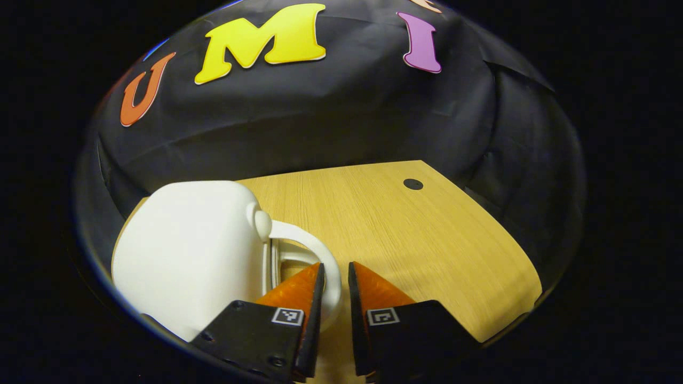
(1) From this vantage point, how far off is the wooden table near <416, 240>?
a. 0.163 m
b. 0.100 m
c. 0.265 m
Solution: c
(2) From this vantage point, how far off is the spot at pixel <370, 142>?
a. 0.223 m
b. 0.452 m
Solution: b
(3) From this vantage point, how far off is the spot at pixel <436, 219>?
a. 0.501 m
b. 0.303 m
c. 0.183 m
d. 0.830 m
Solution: b
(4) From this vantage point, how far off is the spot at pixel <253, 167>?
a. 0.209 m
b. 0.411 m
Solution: b
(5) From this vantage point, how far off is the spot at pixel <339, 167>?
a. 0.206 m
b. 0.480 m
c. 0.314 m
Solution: b
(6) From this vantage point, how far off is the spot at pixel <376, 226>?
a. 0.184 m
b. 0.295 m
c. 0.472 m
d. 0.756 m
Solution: b
